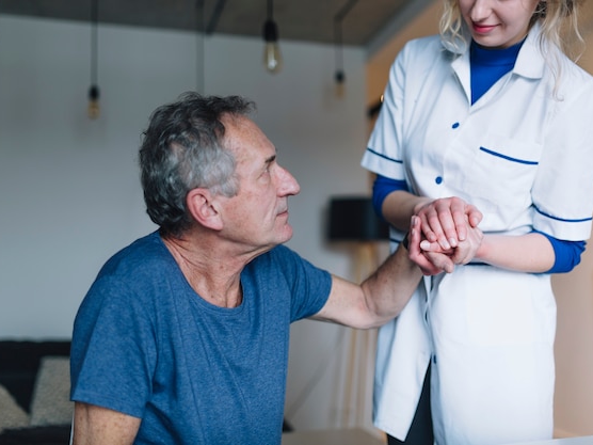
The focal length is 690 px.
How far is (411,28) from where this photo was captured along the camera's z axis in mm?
4572

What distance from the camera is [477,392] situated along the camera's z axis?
1.33 m

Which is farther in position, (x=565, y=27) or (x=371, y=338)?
(x=371, y=338)

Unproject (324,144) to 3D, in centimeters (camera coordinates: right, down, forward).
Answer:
(22, -60, 525)

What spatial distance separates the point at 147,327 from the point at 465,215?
60cm

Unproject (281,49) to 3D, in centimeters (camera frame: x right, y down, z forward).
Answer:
(-12, -132, 525)

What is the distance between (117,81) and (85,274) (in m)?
1.36

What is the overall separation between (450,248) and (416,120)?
38 centimetres

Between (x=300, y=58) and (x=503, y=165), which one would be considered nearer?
(x=503, y=165)

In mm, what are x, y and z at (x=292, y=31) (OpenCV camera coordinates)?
(-28, -1416, 5082)

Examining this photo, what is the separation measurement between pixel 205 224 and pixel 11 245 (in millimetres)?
3655

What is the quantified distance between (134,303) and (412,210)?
579 mm

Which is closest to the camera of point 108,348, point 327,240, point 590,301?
point 108,348

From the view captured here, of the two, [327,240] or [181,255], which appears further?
[327,240]

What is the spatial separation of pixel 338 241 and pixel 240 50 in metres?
1.61

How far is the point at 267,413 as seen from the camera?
1.31 m

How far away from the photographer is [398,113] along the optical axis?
1524 mm

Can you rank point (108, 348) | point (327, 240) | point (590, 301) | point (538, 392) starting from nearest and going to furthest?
point (108, 348)
point (538, 392)
point (590, 301)
point (327, 240)

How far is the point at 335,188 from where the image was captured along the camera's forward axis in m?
5.24

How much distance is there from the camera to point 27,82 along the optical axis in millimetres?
4639

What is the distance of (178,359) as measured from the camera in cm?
120

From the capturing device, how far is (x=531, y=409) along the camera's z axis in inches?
52.0

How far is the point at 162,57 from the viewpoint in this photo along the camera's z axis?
16.3 ft
